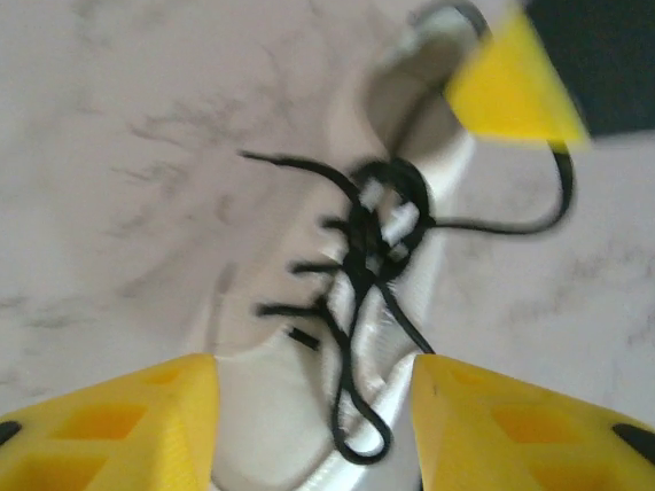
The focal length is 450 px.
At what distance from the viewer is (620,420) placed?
67 mm

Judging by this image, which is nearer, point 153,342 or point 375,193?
point 375,193

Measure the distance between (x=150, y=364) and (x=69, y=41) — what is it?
6.80 inches

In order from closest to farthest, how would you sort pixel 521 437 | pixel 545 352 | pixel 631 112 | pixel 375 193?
pixel 521 437 < pixel 631 112 < pixel 375 193 < pixel 545 352

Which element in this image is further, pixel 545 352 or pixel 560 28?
pixel 545 352

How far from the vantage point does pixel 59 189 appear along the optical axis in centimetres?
20.1

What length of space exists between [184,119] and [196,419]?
185mm

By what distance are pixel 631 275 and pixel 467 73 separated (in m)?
0.230

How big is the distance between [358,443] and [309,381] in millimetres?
27

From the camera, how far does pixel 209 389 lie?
0.088 metres

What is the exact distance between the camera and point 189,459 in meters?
0.077

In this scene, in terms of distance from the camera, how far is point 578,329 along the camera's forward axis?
0.838 feet

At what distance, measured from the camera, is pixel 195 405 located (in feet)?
0.261

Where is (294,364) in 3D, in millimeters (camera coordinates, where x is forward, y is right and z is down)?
(156, -12, 41)

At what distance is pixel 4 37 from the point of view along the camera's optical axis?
0.713ft

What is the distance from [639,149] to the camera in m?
0.322

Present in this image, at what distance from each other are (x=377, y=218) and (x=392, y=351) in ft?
0.163

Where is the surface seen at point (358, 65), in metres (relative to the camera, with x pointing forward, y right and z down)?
(0.275, 0.019, -0.111)

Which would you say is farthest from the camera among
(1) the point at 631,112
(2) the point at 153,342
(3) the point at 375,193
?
(2) the point at 153,342

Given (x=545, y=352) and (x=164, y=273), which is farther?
(x=545, y=352)

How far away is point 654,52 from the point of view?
86 millimetres

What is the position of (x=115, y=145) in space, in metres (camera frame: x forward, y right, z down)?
(0.216, -0.105, -0.049)

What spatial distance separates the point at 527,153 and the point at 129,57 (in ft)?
0.801
